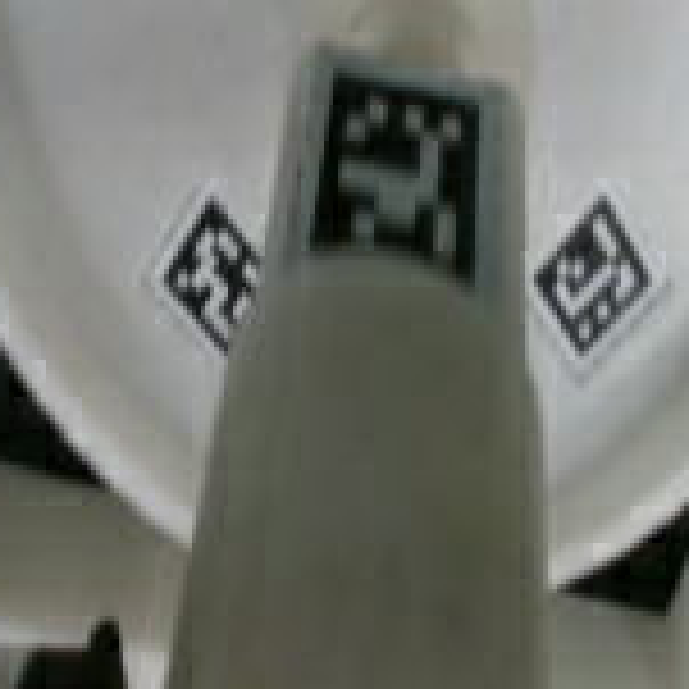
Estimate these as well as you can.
straight-line distance the post near (390, 362) to the disc near (47, 134) = 11 cm
closest between the disc near (47, 134) and the post near (390, 362) = the post
the point at (34, 116) camera distance = 16 cm
depth reading for the point at (590, 358) = 18 cm
distance from camera to the point at (298, 390) = 8 cm
the point at (390, 52) distance from viewpoint = 11 cm
the point at (376, 102) vs the point at (631, 650) nearer = the point at (376, 102)
the point at (203, 613) distance to camera = 7 cm
